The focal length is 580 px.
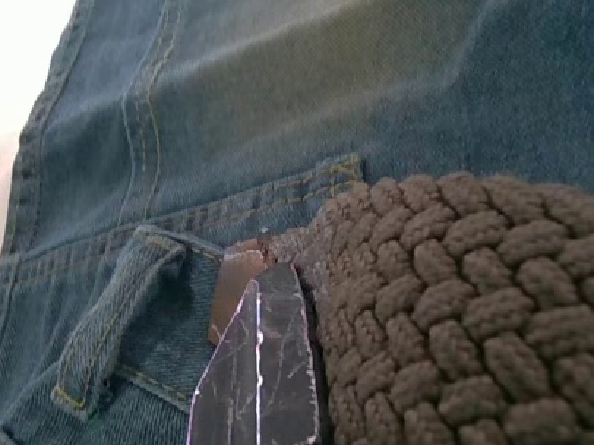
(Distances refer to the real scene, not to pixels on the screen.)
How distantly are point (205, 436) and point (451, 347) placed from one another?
0.096 ft

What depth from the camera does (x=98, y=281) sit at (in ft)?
0.623

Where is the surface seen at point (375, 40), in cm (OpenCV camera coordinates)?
(2.3, -5.3, 16.9)

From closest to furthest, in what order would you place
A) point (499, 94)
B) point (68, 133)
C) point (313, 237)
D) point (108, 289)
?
point (313, 237)
point (499, 94)
point (108, 289)
point (68, 133)

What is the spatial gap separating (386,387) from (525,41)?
0.104 m

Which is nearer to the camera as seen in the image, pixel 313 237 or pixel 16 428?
pixel 313 237

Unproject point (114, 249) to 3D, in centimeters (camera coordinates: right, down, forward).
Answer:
(-6.2, 0.9, 19.4)

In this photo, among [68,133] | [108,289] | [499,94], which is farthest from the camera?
[68,133]

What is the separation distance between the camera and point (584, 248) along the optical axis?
66 mm

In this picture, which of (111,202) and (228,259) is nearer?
(228,259)

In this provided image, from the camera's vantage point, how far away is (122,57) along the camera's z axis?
9.73 inches

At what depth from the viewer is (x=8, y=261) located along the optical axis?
22.8 cm

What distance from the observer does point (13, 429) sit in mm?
175

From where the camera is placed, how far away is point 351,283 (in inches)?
3.06

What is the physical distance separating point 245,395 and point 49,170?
206mm

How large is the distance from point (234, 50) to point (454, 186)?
0.466 ft

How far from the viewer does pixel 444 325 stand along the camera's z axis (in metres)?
0.065

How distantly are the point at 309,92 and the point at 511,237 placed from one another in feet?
0.383

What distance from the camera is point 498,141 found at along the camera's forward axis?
13.5cm

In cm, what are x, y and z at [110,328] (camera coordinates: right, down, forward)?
(-5.5, 3.1, 16.6)

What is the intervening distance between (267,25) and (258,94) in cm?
2.8

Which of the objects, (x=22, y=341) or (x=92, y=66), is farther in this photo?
(x=92, y=66)

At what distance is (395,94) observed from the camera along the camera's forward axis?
158 millimetres
